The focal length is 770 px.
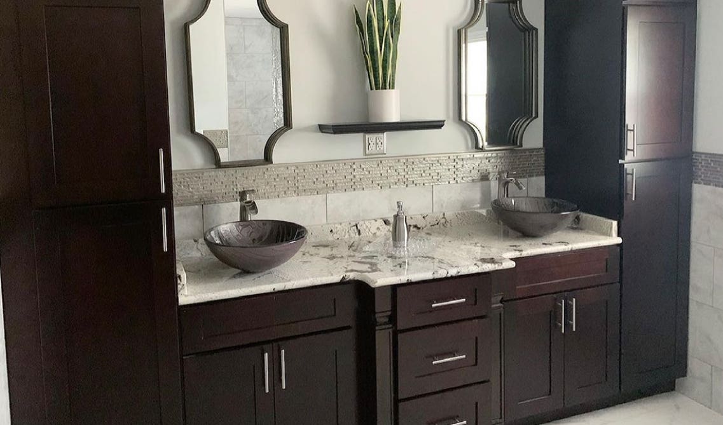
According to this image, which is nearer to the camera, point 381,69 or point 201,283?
point 201,283

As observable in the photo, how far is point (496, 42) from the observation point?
3553 millimetres

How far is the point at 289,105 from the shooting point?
10.4 ft

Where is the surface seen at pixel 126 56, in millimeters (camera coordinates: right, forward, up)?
(-709, 2312, 469)

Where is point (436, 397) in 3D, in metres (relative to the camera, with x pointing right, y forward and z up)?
(0.28, 2.88, -0.69)

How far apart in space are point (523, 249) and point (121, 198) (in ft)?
5.26

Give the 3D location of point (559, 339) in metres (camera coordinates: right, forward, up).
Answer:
(0.83, 3.23, -0.54)

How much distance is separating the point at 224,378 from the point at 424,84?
5.22ft

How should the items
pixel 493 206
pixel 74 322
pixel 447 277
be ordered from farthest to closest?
pixel 493 206 > pixel 447 277 > pixel 74 322

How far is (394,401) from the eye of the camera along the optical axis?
9.27ft

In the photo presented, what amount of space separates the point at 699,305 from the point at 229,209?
2.15 metres

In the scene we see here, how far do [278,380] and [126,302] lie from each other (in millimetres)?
622

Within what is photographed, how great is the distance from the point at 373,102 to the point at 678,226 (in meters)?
1.49

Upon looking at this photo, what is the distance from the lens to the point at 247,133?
3.12 meters

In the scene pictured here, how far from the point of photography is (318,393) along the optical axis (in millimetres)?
2789

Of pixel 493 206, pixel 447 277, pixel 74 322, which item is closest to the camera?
pixel 74 322

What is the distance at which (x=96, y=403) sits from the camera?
7.98ft

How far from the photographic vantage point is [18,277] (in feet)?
7.50

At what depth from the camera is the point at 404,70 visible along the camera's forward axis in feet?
11.2

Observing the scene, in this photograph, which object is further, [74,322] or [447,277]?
[447,277]

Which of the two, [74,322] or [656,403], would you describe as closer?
[74,322]

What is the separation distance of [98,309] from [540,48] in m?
2.35

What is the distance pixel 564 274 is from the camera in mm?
3211
